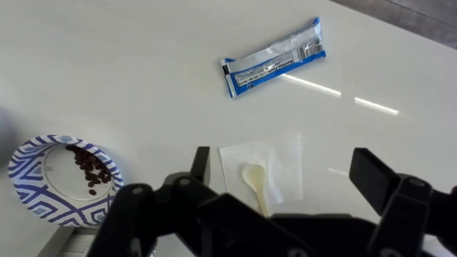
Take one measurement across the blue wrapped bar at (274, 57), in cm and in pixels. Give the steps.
True size ≈ 13.2 cm
Edge pixels: (225, 80), (322, 36)
Size in the image = sqrt((322 - 225)^2 + (80 - 36)^2) = 107 px
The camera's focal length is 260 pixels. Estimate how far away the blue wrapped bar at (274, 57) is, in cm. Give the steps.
Depth = focal length * true size / size in the image = 260 * 13.2 / 107 = 32.1 cm
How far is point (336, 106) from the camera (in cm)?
37.4
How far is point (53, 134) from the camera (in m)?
0.371
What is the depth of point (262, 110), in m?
0.371
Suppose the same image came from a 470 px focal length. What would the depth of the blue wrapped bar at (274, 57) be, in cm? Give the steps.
Depth = focal length * true size / size in the image = 470 * 13.2 / 107 = 58.0 cm
